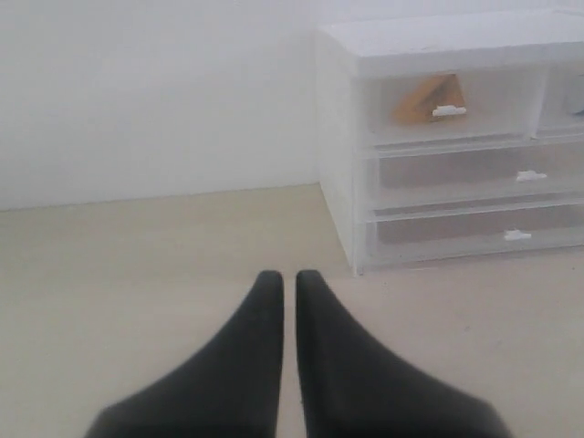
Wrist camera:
Check which of the point at (422, 346) and the point at (155, 23) is farther from the camera. Answer: The point at (155, 23).
The point at (434, 170): less than 30 in from camera? Answer: yes
Pick the nearer of the point at (298, 385) and the point at (486, 265). Answer: Should be the point at (298, 385).
How far is the point at (54, 254) away from the point at (155, 23)? Answer: Straight line: 12.3 in.
